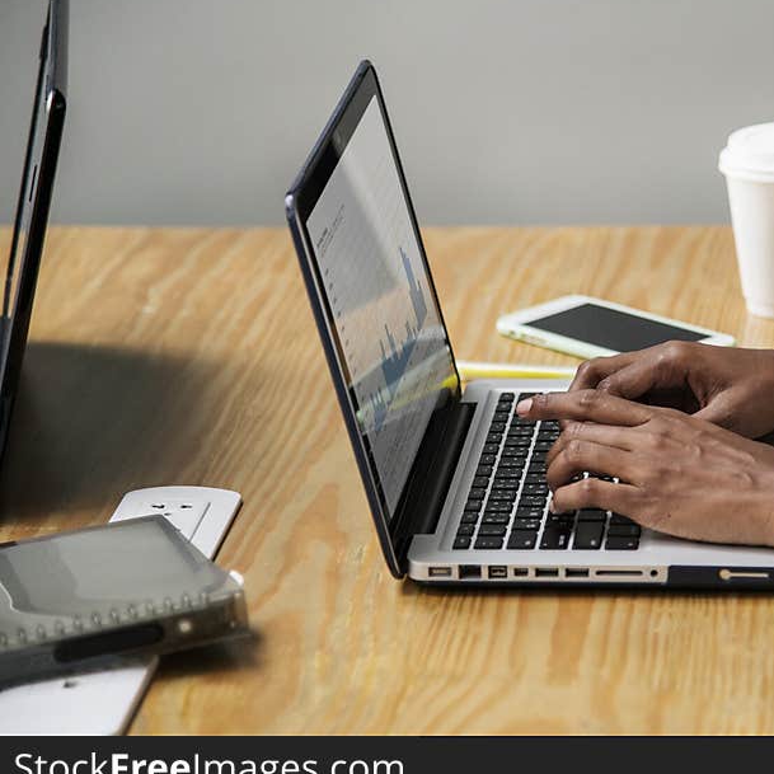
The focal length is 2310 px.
> What's the camera's distance to the laptop keyboard?
A) 0.28 m B) 0.59 m C) 1.28 m
C)
